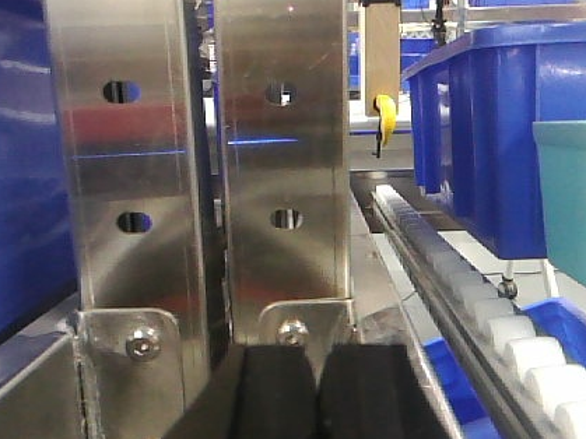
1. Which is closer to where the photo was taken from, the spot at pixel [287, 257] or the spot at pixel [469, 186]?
The spot at pixel [287, 257]
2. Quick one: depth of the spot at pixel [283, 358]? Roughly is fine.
Roughly 11 centimeters
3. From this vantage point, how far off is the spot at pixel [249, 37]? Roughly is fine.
Roughly 25 centimeters
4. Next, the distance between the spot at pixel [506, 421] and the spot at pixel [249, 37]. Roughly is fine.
Roughly 21 centimeters
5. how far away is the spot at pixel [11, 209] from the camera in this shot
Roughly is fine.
Roughly 32 centimeters
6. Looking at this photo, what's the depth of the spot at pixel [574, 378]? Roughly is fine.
Roughly 31 centimeters
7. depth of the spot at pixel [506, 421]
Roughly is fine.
Roughly 32 centimeters
